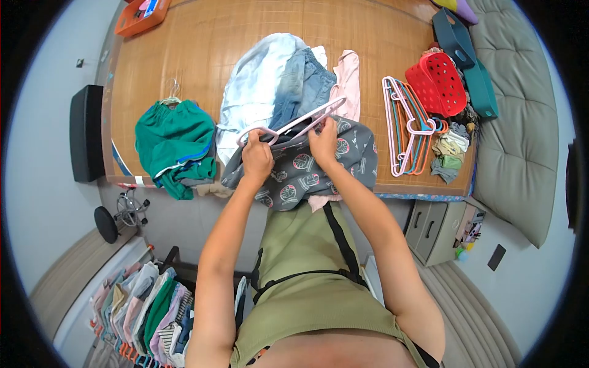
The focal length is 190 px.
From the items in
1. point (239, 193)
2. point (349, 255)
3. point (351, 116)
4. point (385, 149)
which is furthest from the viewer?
point (385, 149)

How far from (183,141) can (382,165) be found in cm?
77.4

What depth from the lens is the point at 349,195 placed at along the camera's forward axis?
394 mm

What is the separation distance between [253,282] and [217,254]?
143 mm

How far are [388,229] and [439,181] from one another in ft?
2.122

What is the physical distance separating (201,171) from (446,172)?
103.0cm

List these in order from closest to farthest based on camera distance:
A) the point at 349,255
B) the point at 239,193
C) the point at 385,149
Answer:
the point at 239,193, the point at 349,255, the point at 385,149

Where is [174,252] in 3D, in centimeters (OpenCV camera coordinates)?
(-96.3, 54.3, 124.0)

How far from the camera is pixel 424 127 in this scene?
0.593 metres

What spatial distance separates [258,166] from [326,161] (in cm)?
15.6

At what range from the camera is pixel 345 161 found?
59.6cm

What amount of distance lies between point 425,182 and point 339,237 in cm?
52.5

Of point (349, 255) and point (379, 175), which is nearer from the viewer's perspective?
point (349, 255)

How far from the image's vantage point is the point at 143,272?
80.1cm

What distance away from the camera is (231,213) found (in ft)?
1.165

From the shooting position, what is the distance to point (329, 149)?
0.441m

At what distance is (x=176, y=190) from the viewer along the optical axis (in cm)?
62.0

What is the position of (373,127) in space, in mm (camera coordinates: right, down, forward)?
(310, -227, 661)

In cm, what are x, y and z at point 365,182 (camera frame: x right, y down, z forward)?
(28.2, -1.5, 69.7)

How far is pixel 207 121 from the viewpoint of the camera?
0.560 meters

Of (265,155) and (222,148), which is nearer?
(265,155)

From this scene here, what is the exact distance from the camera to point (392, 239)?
30.4 centimetres
